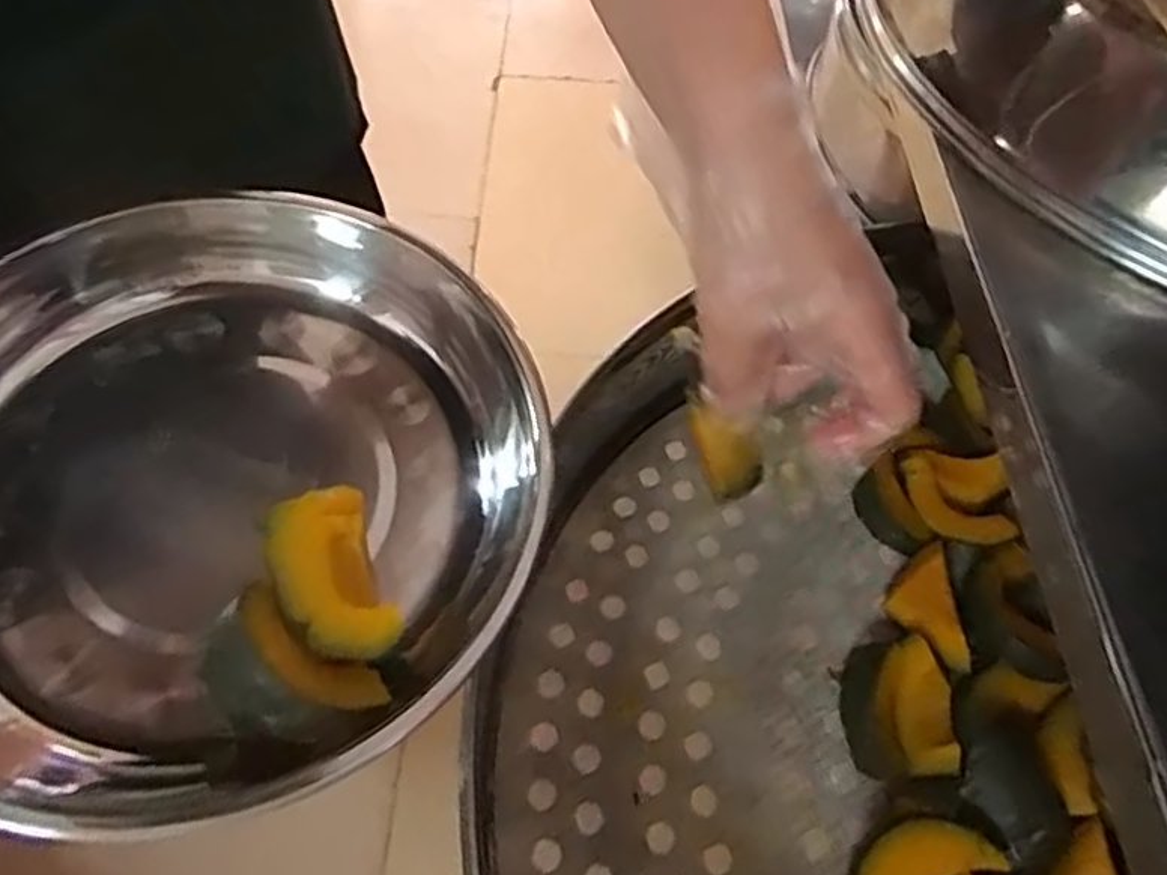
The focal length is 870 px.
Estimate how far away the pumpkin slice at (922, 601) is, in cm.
44.0
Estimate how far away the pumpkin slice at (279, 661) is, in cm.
28.5
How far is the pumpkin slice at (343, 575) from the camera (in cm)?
29.8
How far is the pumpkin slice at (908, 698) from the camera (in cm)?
40.9
